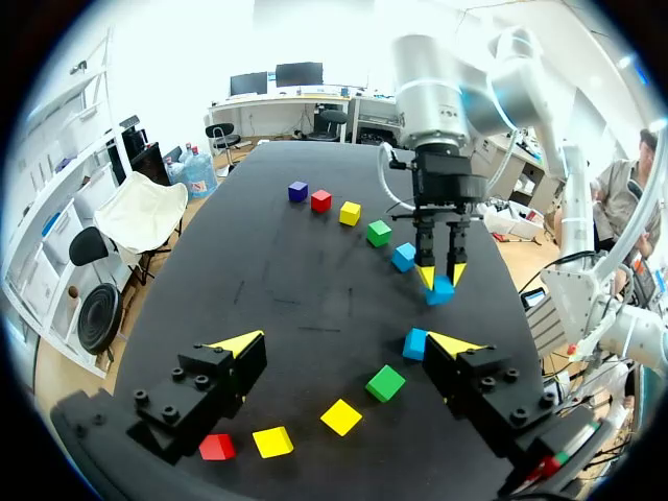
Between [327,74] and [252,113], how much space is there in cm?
125.0

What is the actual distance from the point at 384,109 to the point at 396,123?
292 millimetres

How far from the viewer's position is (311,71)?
2.010m

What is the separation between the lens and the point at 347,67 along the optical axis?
6.674 feet

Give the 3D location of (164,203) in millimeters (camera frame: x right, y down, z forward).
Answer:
(-1106, -323, 990)

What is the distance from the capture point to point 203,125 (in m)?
1.969

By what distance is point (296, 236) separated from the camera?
384mm

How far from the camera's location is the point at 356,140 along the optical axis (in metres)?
2.386

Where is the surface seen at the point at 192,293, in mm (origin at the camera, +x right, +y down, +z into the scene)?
(-238, 60, 283)

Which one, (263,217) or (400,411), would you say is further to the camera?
(263,217)

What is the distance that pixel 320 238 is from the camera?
386 mm

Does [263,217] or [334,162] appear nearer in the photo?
[263,217]

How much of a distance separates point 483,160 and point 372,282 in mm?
1978

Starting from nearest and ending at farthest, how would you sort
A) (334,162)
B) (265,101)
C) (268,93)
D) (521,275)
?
(334,162)
(521,275)
(265,101)
(268,93)

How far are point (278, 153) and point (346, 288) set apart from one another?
53.6 cm

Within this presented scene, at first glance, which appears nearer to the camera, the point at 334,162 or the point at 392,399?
the point at 392,399

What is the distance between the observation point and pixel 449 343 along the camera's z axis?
8.3 centimetres

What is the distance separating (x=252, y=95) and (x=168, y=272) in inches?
121.87

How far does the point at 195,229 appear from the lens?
37.9 centimetres

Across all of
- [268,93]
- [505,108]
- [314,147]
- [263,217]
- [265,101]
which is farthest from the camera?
[268,93]

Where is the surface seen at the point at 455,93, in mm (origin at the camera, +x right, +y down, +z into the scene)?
(143, -208, 198)

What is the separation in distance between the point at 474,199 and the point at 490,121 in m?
0.155

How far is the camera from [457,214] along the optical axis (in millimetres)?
256
